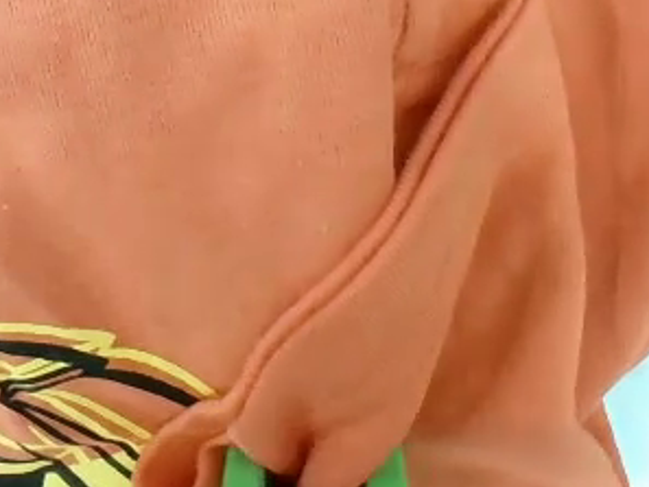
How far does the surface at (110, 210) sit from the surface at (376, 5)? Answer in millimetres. 48mm
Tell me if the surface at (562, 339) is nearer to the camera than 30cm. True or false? true
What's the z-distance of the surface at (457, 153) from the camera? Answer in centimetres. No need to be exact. The depth is 11cm.
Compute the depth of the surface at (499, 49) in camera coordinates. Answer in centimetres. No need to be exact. Its depth is about 11cm.
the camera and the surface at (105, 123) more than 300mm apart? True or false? false
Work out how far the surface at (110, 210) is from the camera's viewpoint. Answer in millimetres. I'd estimate 112mm.
